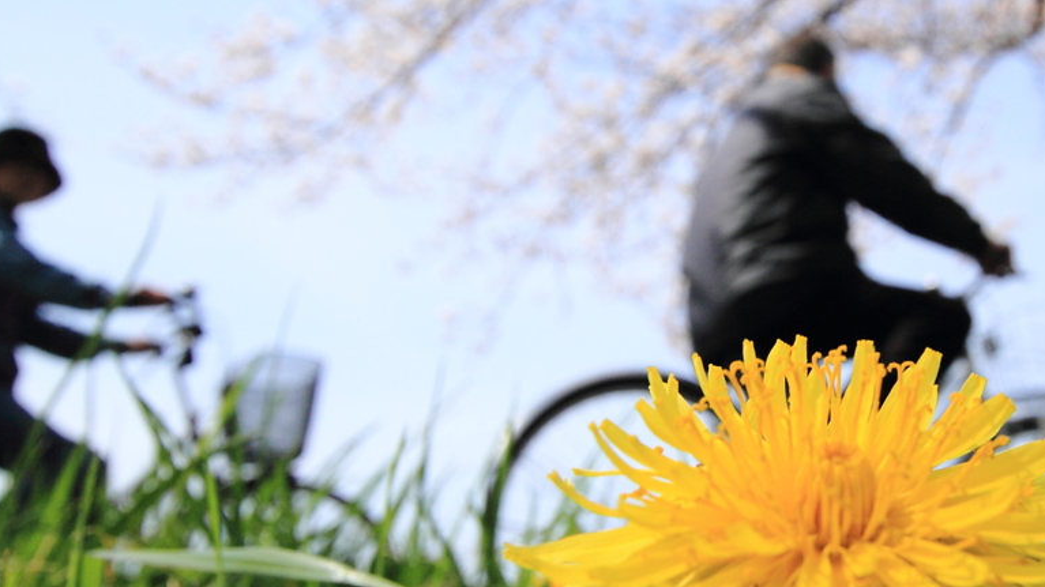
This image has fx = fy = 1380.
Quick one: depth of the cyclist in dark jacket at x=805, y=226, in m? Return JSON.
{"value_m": 3.72}
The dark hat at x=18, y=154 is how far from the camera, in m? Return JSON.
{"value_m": 4.12}
